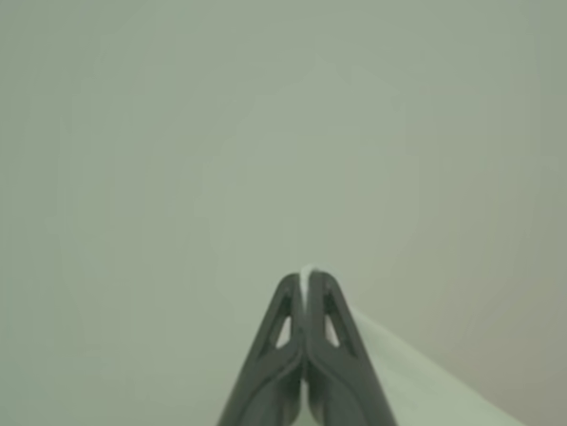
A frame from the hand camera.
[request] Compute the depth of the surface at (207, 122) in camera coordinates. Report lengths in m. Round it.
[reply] Around 0.27 m
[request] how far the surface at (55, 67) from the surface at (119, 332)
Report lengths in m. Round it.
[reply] Around 0.15 m
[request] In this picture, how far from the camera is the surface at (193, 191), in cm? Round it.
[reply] Around 26 cm
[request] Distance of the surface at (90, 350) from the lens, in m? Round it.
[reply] Around 0.23 m
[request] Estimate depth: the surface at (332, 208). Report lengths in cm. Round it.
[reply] Around 28 cm
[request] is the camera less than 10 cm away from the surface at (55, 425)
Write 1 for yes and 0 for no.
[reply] 0
